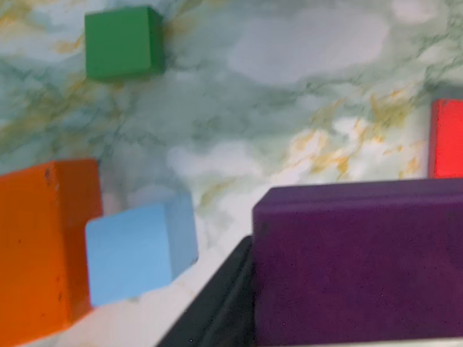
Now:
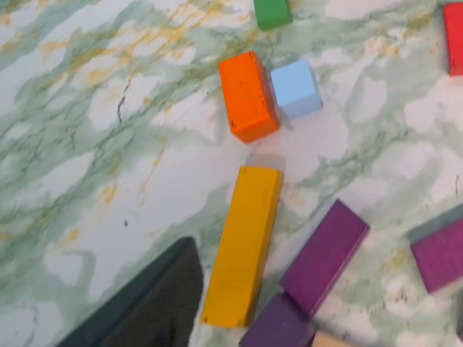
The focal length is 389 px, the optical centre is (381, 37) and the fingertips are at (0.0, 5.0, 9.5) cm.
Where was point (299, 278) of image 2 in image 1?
out of view
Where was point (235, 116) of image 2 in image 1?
out of view
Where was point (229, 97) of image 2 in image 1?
out of view
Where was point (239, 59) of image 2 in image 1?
[25, 184]
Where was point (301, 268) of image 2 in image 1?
out of view
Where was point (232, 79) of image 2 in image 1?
[2, 234]
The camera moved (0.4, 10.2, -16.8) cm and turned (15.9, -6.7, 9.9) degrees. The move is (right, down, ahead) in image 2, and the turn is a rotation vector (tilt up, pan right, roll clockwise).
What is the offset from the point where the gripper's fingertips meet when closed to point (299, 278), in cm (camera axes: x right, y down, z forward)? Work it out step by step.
In image 1: out of view, so can't triangulate
Estimated depth ≈ 25.2 cm
Right of the camera ≈ -5.4 cm
Down from the camera ≈ 14.7 cm
From the fingertips = (right, down, depth) - fingertips = (-5.4, 14.7, 25.2) - (0.0, 5.0, 9.5) = (-5.4, 9.7, 15.7) cm
Would closing now pinch that exact spot? no
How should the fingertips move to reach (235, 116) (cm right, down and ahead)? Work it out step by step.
In image 1: out of view, so can't triangulate
Estimated depth ≈ 29.0 cm
Right of the camera ≈ -10.9 cm
Down from the camera ≈ 5.6 cm
From the fingertips = (right, down, depth) - fingertips = (-10.9, 5.6, 29.0) - (0.0, 5.0, 9.5) = (-10.9, 0.6, 19.5) cm
Would closing now pinch that exact spot? no
